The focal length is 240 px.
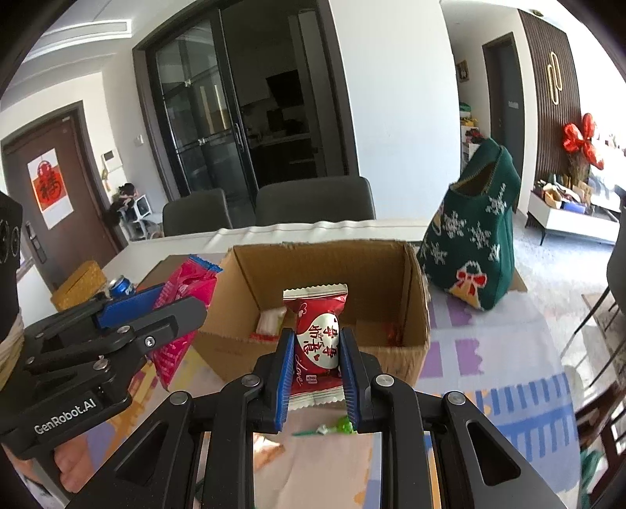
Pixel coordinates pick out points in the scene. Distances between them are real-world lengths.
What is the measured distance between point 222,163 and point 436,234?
5.504 feet

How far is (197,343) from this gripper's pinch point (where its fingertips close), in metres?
0.154

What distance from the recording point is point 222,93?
1.224 metres

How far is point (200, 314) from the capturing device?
0.118 m

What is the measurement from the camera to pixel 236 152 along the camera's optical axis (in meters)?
1.491

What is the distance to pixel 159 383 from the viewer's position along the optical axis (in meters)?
0.315

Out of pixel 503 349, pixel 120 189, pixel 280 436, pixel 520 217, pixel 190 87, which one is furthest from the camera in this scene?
pixel 520 217

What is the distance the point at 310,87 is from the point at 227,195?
3.275ft

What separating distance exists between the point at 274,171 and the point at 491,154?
344.9 centimetres

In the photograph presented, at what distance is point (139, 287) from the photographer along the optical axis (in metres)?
0.581

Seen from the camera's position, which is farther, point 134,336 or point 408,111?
point 408,111

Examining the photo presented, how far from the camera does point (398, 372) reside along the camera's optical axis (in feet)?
0.557

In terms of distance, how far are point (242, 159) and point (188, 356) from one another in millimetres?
1460

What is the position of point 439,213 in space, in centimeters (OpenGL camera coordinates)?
(18.4, 8.4, -32.1)

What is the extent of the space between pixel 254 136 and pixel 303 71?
2.379 metres

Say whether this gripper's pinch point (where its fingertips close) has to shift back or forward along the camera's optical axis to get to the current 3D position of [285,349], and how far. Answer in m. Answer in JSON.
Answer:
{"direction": "back", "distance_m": 0.034}

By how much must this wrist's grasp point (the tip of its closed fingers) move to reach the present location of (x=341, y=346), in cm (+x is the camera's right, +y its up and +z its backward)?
(1.0, 0.3, 2.7)

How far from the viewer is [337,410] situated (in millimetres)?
259

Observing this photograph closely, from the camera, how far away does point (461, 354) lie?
0.926 ft

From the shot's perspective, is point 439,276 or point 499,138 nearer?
point 439,276

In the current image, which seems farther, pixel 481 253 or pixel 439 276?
pixel 439 276

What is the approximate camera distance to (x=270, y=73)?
256.0 cm

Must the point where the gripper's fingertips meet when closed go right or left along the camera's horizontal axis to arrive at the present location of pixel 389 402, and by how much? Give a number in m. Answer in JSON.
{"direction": "right", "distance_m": 0.023}

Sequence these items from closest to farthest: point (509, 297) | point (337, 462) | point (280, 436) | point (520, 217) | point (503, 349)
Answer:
point (337, 462) → point (280, 436) → point (503, 349) → point (509, 297) → point (520, 217)

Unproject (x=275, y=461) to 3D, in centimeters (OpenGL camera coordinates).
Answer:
(-4.8, -22.3, -21.3)

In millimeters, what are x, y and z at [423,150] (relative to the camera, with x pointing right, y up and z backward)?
(586, 655, -1112)

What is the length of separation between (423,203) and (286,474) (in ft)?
4.736
